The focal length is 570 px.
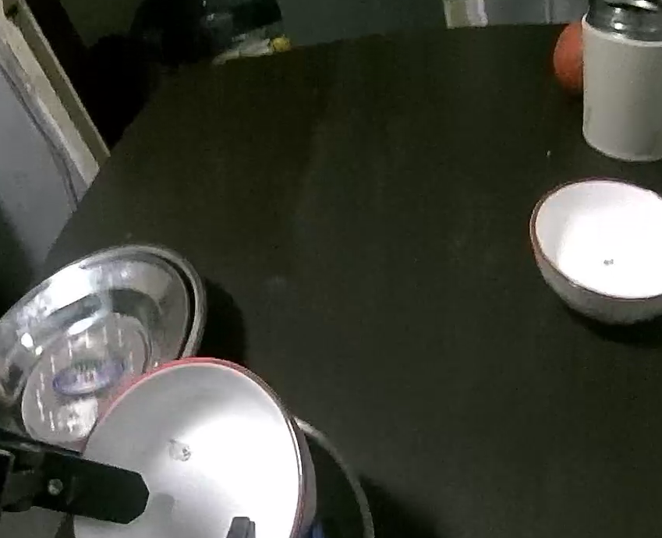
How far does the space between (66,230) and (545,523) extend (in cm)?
42.3

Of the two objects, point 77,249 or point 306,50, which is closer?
point 77,249

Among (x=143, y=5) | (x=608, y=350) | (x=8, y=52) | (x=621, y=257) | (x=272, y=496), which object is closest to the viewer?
(x=272, y=496)

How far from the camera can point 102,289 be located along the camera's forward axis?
34.2 cm

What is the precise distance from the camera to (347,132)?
44.6 cm

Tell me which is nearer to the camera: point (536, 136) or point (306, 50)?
point (536, 136)

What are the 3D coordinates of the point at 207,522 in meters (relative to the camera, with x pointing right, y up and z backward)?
(-0.038, -0.077, -0.162)

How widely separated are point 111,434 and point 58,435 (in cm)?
13.9

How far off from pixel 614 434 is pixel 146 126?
50.2 cm

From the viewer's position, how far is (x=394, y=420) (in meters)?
0.253

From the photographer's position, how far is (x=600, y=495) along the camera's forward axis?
204 mm

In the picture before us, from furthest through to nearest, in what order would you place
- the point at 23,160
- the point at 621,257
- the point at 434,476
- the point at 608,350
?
the point at 23,160, the point at 621,257, the point at 608,350, the point at 434,476

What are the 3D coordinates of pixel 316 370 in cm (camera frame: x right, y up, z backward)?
(-0.7, -5.0, -28.5)

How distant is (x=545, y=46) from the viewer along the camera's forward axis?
49.7 centimetres

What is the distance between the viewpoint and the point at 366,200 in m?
0.374

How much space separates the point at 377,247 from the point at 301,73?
0.923 ft

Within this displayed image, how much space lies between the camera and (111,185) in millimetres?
487

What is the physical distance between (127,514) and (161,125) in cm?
46.0

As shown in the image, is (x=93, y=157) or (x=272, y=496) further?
(x=93, y=157)

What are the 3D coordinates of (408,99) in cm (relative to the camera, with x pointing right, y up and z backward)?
(6.4, 14.2, -46.4)

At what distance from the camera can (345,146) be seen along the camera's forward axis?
0.430 meters

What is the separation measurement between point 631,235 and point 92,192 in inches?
16.94

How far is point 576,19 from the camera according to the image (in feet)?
1.883
